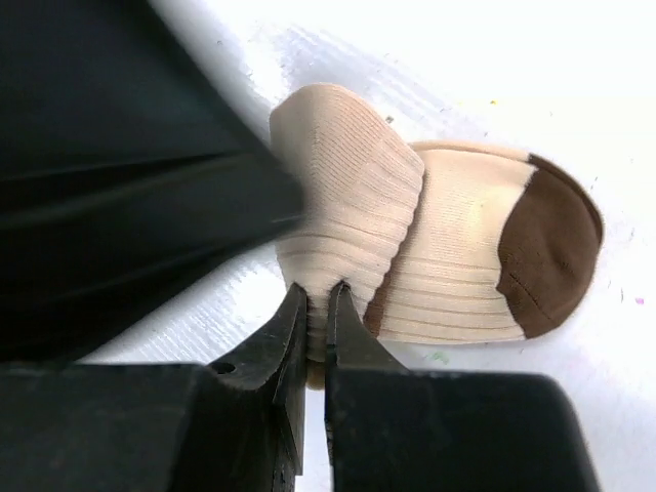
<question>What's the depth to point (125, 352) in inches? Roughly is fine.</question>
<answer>Estimated at 8 inches.</answer>
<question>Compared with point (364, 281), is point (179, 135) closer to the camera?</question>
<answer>yep</answer>
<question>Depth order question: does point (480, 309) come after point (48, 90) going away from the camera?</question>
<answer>yep</answer>
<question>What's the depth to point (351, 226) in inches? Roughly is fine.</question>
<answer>Around 5 inches.</answer>
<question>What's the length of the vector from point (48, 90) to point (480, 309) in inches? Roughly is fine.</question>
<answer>approx 6 inches</answer>
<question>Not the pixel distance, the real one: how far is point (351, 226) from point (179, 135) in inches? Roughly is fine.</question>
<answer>They're about 3 inches apart.</answer>
